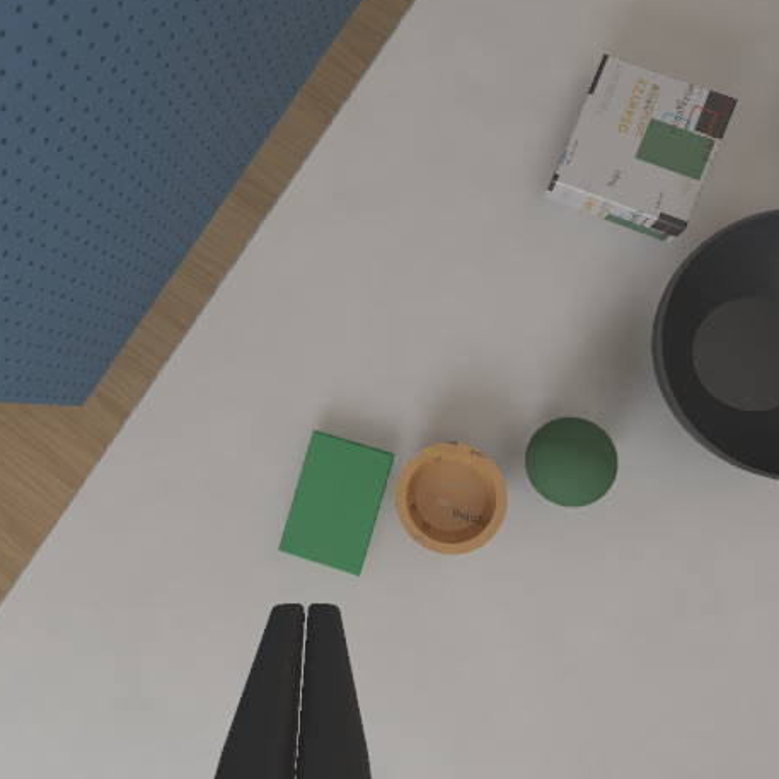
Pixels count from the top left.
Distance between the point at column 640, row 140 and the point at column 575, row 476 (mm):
153
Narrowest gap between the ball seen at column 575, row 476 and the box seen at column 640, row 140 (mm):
94
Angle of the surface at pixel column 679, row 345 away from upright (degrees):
49
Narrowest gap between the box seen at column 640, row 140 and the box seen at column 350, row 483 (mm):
143
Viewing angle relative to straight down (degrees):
4
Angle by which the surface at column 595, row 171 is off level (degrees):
0
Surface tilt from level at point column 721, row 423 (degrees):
43
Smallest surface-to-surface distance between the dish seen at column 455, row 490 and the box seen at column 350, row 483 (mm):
8
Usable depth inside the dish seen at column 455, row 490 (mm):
13
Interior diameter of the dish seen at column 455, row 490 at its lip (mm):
41
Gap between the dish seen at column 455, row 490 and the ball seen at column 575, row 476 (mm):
10
